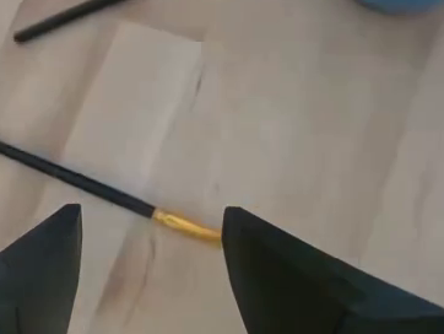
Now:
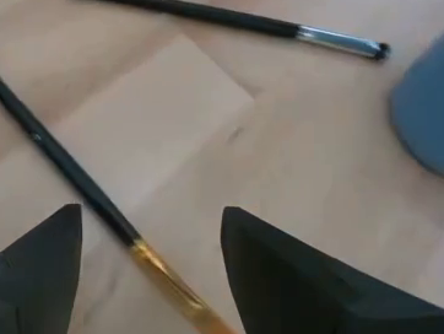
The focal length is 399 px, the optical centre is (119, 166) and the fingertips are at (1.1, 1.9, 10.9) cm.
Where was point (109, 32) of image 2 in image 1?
[64, 55]
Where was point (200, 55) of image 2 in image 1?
[142, 30]
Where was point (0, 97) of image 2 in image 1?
[16, 158]
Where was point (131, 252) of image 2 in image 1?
[156, 220]
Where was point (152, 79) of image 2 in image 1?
[114, 75]
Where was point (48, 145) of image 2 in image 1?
[63, 175]
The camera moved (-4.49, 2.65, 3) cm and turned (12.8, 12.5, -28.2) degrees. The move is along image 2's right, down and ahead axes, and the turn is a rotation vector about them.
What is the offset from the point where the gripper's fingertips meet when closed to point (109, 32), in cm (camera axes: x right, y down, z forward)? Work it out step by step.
Match in image 1: (64, 55)
Lens distortion: small
Without the rotation = (64, 55) rotated by (-12.8, -12.5, 28.2) degrees = (18, 108)
Disparity in x = 18 − 109 = -91 px
Pixels from centre = 18 − 119 = -101 px
Depth = (focal length × move right − pixels from centre × move ahead) / disparity = (399 × (-4.49) − (-101) × 3) / (-91) = (-1791.51 − (-303)) / (-91) = -1488.51 / (-91) = 16.4 cm
Right of the camera = (x − centre x) × depth / focal length = (109 − 119) × 16.4 / 399 = -0.4 cm
Down from the camera = (y − centre y) × depth / focal length = (32 − 166) × 16.4 / 399 = -5.5 cm
From the fingertips = (right, down, depth) − fingertips = (-0.4, -5.5, 16.4) − (1.1, 1.9, 10.9) = (-1.5, -7.4, 5.5) cm
Between the fingers? no
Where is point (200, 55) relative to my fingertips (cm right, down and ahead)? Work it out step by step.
Match in image 1: (142, 30)
Lens distortion: small
Without the rotation = (142, 30) rotated by (-12.8, -12.5, 28.2) degrees = (96, 126)
Disparity in x = 96 − 200 = -104 px
Pixels from centre = 96 − 119 = -23 px
Depth = (focal length × move right − pixels from centre × move ahead) / disparity = (399 × (-4.49) − (-23) × 3) / (-104) = (-1791.51 − (-69)) / (-104) = -1722.51 / (-104) = 16.6 cm
Right of the camera = (x − centre x) × depth / focal length = (200 − 119) × 16.6 / 399 = 3.4 cm
Down from the camera = (y − centre y) × depth / focal length = (55 − 166) × 16.6 / 399 = -4.6 cm
From the fingertips = (right, down, depth) − fingertips = (3.4, -4.6, 16.6) − (1.1, 1.9, 10.9) = (2.3, -6.5, 5.7) cm
Between the fingers? no
